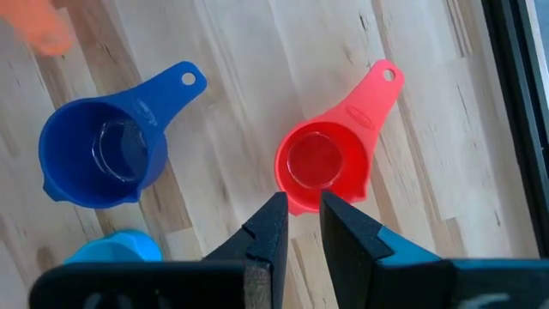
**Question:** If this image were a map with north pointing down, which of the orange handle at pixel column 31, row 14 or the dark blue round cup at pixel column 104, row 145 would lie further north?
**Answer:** the dark blue round cup

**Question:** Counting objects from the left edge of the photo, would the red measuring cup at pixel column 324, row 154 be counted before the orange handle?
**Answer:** no

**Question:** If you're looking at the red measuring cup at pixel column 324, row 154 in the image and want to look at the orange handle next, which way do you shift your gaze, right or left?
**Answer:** left

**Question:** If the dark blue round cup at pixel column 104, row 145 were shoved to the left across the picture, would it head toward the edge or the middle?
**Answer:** the edge

